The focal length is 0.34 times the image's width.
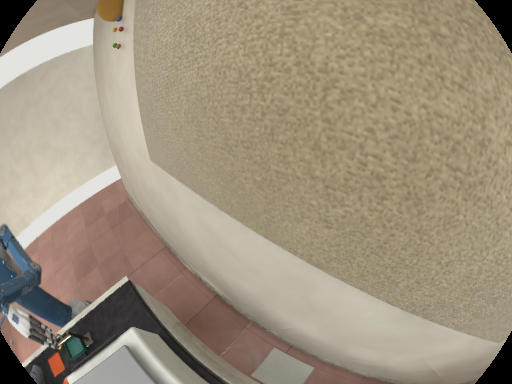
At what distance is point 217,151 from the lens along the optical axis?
0.408 m

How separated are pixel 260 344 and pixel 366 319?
1.261 meters

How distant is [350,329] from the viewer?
0.493 meters

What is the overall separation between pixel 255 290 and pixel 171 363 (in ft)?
1.856

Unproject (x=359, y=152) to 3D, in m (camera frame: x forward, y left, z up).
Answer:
(0.217, -0.148, 0.057)

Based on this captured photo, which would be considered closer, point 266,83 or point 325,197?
point 266,83

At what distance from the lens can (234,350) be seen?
1107 mm

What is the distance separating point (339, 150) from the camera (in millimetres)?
235

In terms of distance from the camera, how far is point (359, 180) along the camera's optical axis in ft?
0.775

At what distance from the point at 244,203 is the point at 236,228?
0.551 feet

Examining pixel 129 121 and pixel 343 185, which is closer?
pixel 343 185

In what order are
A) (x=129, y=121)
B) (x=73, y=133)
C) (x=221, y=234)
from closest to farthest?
(x=221, y=234) < (x=129, y=121) < (x=73, y=133)

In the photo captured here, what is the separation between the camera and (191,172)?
54.1 centimetres

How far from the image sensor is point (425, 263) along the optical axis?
201 mm

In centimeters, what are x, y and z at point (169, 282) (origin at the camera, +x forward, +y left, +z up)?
(157.0, 93.9, -98.2)

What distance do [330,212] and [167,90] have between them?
0.532 meters

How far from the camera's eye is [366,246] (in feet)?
0.915

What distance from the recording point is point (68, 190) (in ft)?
7.781

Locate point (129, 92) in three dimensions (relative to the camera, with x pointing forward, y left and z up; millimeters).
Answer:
(647, 664, 522)

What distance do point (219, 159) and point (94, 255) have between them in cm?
262.1

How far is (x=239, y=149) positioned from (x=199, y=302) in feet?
5.590

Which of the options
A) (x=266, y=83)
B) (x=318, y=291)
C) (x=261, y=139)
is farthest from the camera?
(x=318, y=291)

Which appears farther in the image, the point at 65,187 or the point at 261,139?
the point at 65,187
